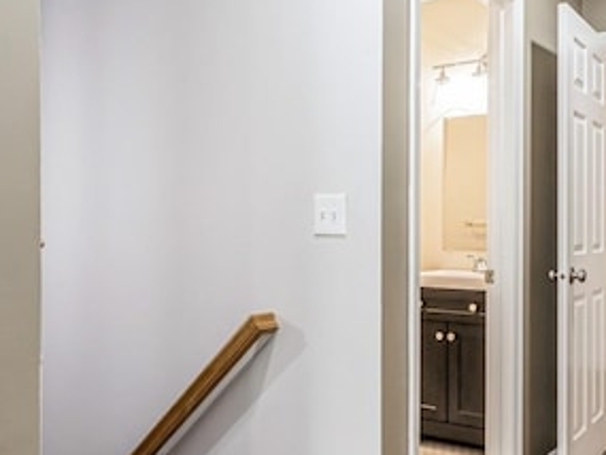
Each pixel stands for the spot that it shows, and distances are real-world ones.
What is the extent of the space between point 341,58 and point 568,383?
64.3 inches

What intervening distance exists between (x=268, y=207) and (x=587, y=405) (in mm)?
1741

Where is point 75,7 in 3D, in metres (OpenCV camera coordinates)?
(-0.94, -0.94, 3.08)

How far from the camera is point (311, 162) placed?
2158 mm

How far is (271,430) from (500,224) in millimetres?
1247

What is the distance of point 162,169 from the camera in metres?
2.66

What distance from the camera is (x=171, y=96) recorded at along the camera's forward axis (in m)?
2.63

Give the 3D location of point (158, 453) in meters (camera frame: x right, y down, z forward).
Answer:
(-0.51, 0.83, 2.58)

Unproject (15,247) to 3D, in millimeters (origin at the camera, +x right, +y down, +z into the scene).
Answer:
(-413, 30, 1083)

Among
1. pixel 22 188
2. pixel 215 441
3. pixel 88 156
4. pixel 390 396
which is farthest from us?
pixel 88 156

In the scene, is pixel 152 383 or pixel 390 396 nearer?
pixel 390 396

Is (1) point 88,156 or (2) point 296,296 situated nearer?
(2) point 296,296

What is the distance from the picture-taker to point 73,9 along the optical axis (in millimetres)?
3088

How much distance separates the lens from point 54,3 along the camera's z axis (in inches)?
125

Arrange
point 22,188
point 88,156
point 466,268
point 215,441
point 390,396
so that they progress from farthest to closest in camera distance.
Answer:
point 466,268
point 88,156
point 215,441
point 390,396
point 22,188

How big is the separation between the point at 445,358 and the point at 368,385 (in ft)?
4.99

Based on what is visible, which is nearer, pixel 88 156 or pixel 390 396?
pixel 390 396

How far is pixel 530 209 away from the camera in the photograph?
2.84 meters

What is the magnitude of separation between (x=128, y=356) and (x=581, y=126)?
212cm

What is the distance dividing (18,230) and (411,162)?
1.28 metres

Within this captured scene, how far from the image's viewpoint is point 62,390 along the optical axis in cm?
313

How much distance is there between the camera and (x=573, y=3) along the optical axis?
3.22m

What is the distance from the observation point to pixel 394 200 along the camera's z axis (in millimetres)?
2033
